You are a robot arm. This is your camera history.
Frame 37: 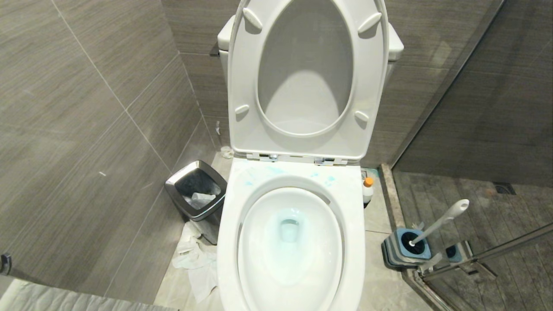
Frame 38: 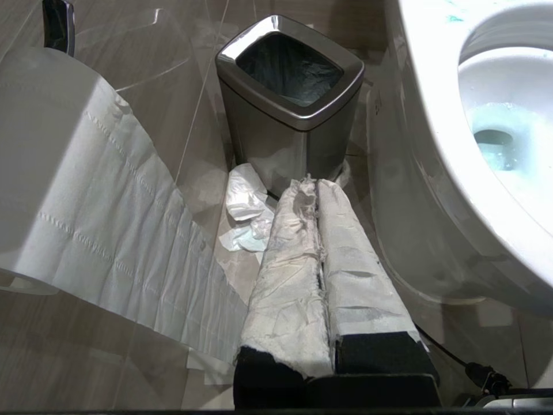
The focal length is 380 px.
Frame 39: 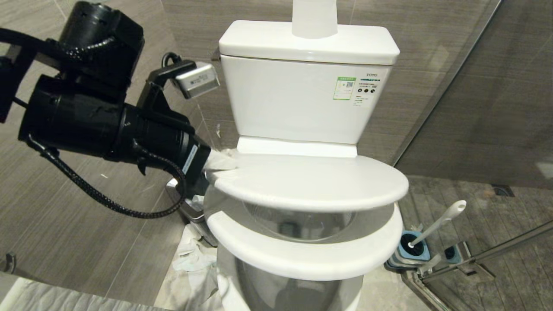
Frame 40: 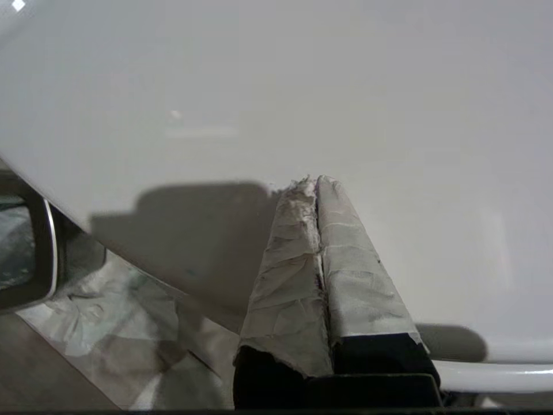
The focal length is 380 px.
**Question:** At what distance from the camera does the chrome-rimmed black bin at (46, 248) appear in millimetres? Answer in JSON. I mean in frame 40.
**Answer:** {"result_mm": 480}

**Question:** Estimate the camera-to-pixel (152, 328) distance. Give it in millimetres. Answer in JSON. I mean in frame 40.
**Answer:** {"result_mm": 793}

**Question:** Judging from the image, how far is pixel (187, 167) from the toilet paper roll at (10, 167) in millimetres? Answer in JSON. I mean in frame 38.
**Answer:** {"result_mm": 464}

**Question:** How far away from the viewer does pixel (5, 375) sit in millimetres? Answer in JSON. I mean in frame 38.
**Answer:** {"result_mm": 257}

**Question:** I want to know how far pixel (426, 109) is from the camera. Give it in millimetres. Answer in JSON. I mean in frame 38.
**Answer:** {"result_mm": 418}

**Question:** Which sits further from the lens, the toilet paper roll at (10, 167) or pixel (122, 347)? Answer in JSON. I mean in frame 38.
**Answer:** {"result": "pixel (122, 347)"}

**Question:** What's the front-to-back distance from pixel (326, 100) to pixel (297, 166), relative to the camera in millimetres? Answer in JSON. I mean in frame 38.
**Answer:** {"result_mm": 109}

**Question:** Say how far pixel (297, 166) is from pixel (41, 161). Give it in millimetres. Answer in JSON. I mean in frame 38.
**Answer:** {"result_mm": 561}

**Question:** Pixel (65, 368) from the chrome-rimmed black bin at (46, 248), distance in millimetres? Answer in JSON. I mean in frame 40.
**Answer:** {"result_mm": 388}

